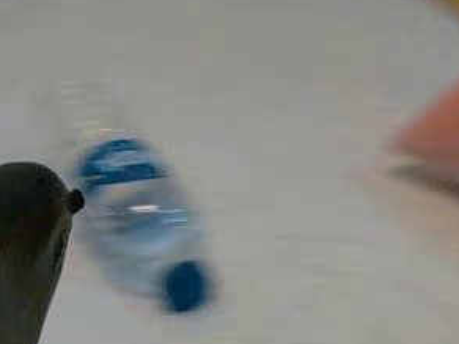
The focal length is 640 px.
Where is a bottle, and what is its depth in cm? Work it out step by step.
Pixel: (142, 231)
Endpoints: (84, 221), (173, 174)
Apparent span = √((173 - 84)² + (221 - 174)²) = 101 px
Real span ≈ 6.2 cm
Distance = focal length × real span / apparent span = 640 × 6.2 / 101 = 39.3 cm
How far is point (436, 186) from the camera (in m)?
0.44
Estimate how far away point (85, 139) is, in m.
0.51
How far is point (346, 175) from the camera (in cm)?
46.5
